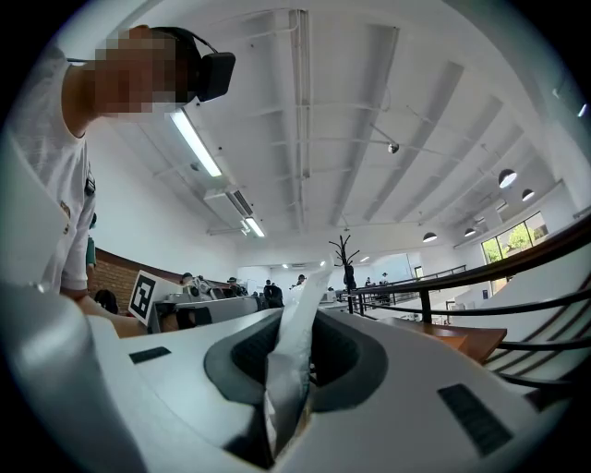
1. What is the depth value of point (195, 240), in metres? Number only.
3.80
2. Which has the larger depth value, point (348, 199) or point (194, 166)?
point (348, 199)
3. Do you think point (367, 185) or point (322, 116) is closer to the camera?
point (322, 116)
